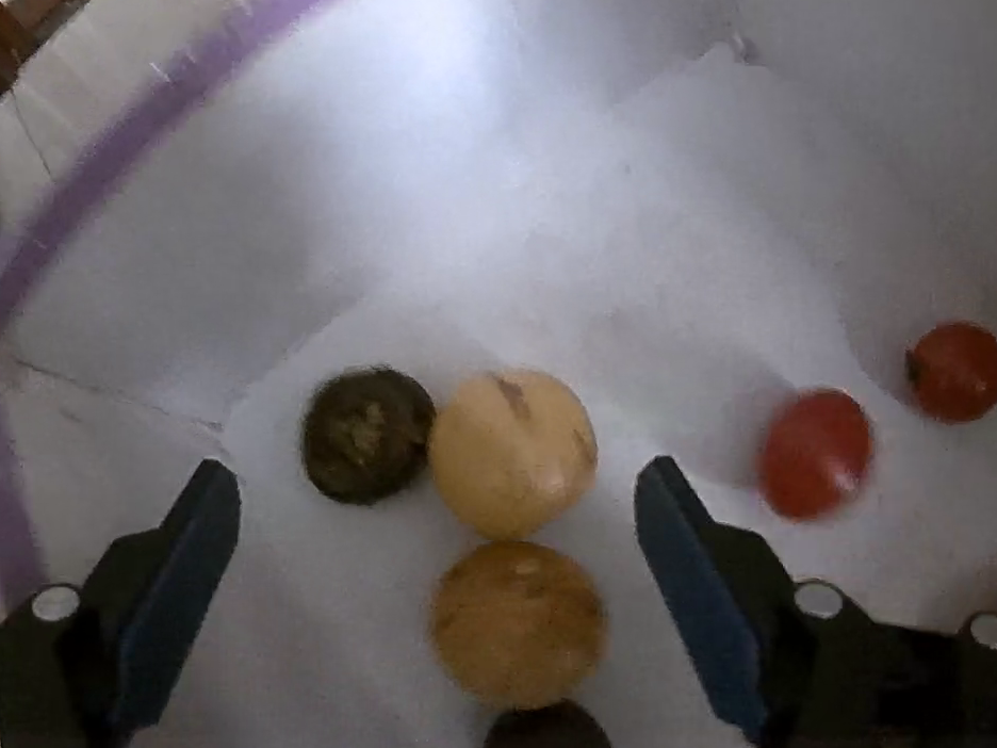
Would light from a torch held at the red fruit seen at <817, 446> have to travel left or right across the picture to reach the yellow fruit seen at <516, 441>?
Left.

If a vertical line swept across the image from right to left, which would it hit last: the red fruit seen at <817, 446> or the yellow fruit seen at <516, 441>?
The yellow fruit.

